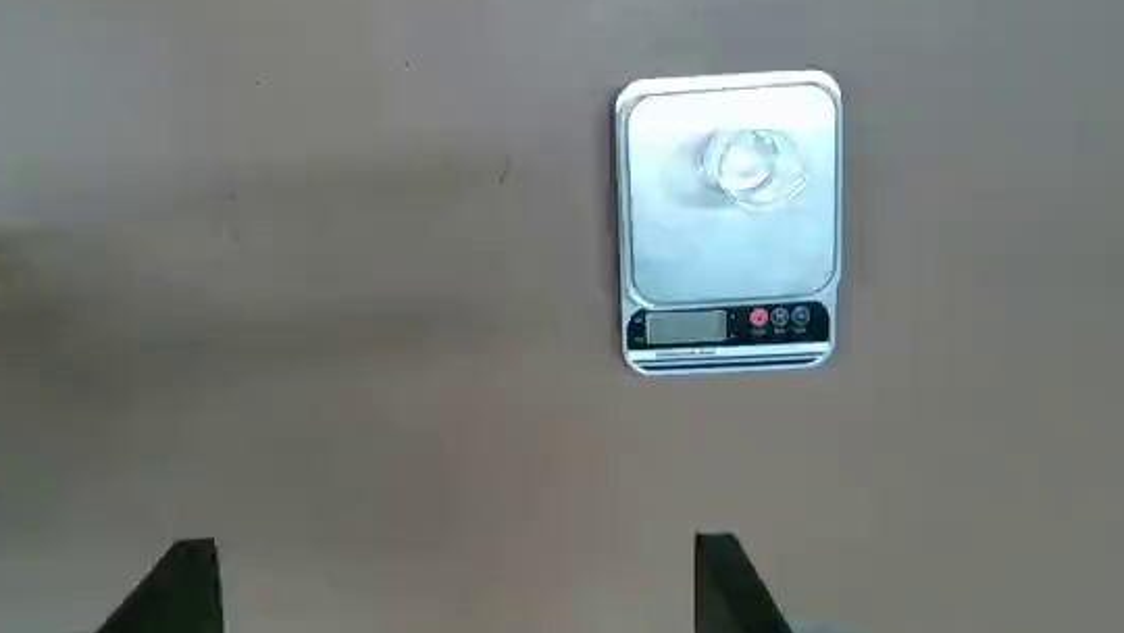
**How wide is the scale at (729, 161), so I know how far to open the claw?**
14.5 centimetres

